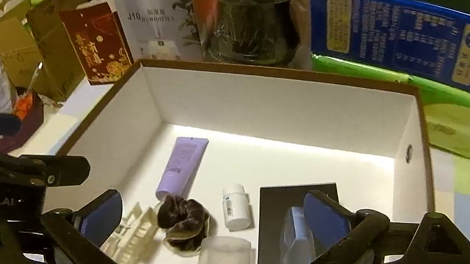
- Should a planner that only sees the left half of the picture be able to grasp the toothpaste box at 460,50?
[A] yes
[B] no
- [B]
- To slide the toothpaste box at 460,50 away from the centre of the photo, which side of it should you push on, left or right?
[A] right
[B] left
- [B]
